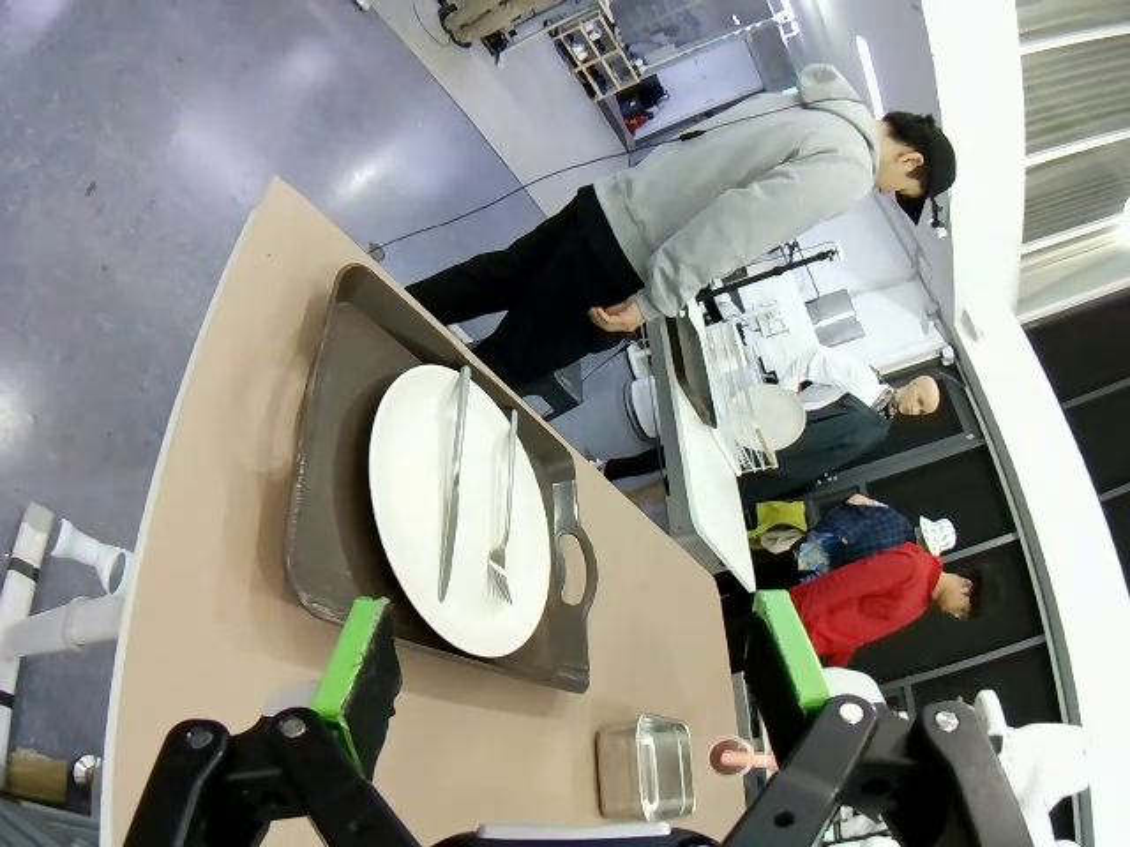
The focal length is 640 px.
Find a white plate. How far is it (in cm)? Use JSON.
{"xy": [414, 424], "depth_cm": 51.2}
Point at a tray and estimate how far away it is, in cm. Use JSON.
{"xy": [375, 336], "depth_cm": 52.4}
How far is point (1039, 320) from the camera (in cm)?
370.8
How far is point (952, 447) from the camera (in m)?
4.085
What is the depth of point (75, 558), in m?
0.864
